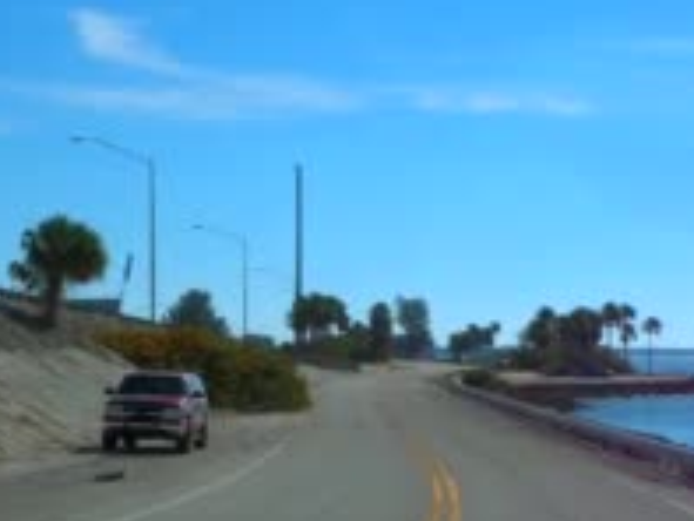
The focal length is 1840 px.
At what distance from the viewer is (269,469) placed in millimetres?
38831

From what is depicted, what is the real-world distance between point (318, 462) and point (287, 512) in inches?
592

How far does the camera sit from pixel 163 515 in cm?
2624

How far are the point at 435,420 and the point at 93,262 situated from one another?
55.1ft

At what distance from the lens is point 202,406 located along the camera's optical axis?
48.8 meters

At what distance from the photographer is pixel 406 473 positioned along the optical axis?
38735 mm

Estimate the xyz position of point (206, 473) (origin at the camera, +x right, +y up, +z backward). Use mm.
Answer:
(-2855, -4327, -37216)

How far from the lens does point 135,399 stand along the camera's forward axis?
150ft

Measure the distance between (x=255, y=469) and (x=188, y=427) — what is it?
7.96 m

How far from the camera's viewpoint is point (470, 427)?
216ft

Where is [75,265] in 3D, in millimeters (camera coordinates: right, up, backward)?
(-11391, -251, -77804)

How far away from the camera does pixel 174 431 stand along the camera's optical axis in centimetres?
4569

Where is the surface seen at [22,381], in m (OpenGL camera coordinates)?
(-10.01, -3.77, -57.07)

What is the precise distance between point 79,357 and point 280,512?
1746 inches

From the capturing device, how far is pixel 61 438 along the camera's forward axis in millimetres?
48866

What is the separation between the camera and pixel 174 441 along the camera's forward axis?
46454 mm
